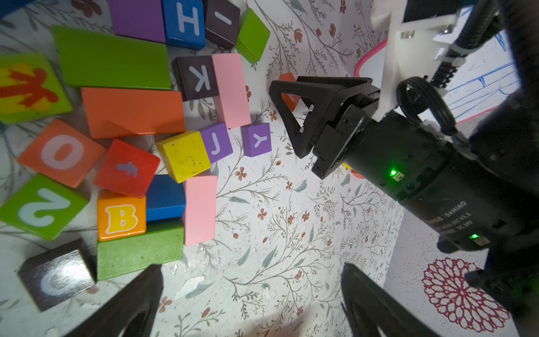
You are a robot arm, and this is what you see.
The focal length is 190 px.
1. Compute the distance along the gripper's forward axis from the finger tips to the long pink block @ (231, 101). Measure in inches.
4.7
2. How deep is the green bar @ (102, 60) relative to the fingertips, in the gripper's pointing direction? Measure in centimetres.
7.0
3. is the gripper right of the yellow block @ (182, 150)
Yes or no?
Yes.
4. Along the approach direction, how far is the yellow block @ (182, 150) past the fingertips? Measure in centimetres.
6.9
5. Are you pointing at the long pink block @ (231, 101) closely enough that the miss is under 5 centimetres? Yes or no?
No.
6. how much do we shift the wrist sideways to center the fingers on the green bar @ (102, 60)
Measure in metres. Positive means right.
-0.096
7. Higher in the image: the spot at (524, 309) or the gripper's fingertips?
The gripper's fingertips.
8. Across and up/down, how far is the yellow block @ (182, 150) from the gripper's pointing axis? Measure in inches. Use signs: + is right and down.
[-2.2, -1.4]
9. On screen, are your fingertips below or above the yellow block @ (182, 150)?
Below.
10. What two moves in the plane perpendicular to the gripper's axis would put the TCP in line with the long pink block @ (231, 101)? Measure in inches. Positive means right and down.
[-0.9, -2.4]
